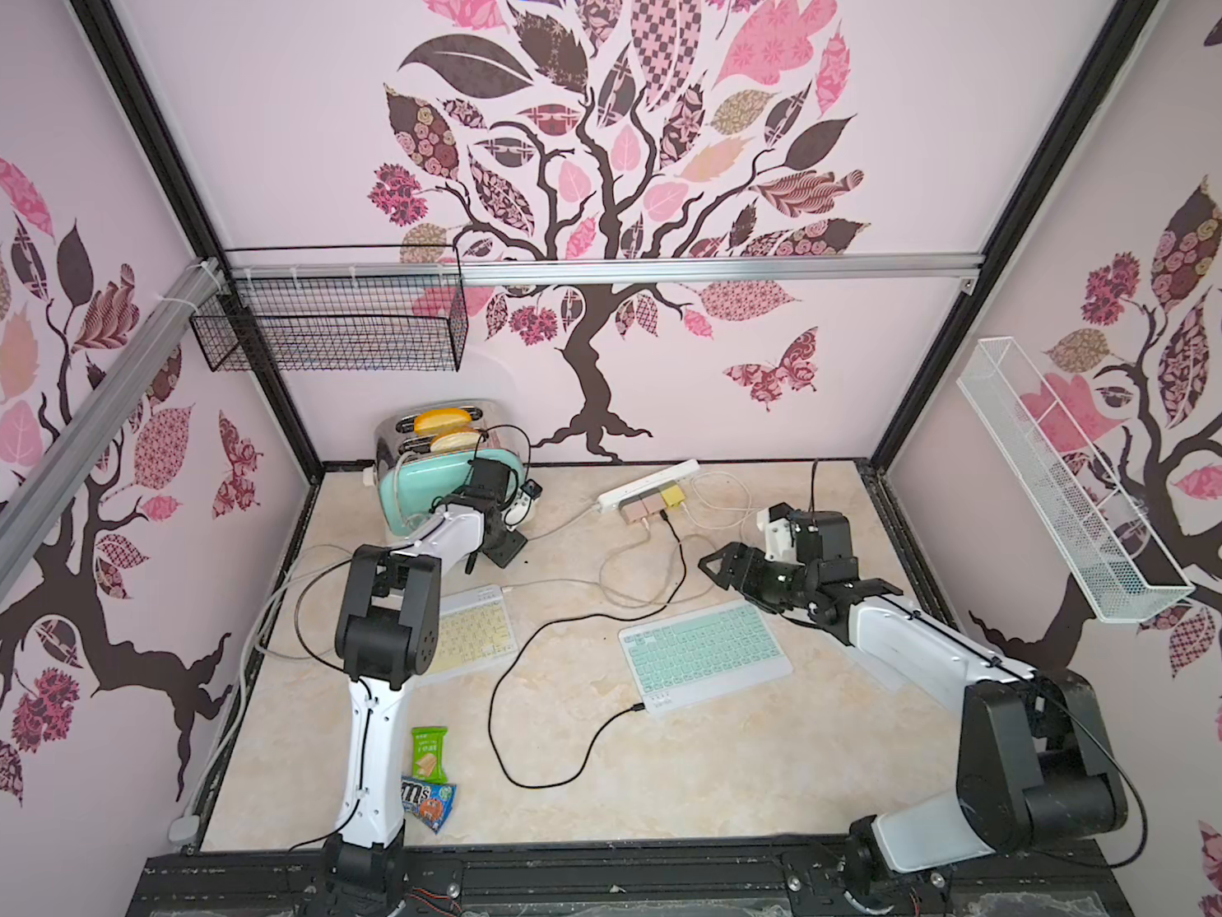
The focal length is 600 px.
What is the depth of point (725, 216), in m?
0.90
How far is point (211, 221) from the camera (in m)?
0.89
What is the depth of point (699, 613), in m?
1.01
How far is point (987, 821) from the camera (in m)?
0.46
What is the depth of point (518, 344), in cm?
107.0
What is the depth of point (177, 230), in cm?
85.7
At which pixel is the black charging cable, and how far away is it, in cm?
(671, 528), 113.0 cm
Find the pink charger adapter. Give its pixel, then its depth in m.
(636, 512), 1.131 m
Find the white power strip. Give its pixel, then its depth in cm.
(608, 503), 113.0 cm
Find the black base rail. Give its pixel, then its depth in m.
(768, 882), 0.769 m
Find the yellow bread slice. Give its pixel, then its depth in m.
(438, 421), 1.025 m
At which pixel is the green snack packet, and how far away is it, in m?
(429, 747), 0.860 m
